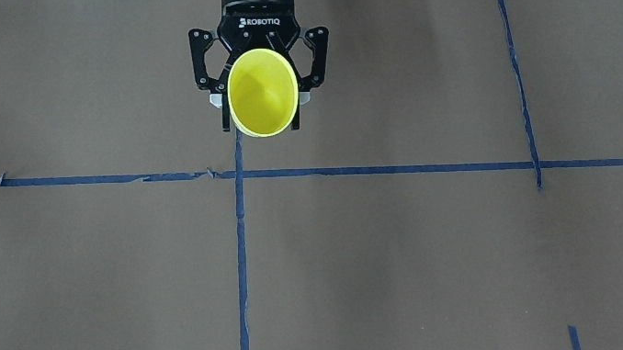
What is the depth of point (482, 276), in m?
0.791
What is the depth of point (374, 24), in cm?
93.8
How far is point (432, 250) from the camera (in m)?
0.808
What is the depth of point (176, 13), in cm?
93.0
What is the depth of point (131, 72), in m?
0.886
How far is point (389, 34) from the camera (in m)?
0.933
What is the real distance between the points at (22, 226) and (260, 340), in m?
0.327
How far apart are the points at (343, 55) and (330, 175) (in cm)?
18.3
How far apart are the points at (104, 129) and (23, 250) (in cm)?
18.0
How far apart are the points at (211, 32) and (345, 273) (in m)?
0.352
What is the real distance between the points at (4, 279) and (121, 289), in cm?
14.2
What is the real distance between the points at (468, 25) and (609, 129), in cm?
24.3
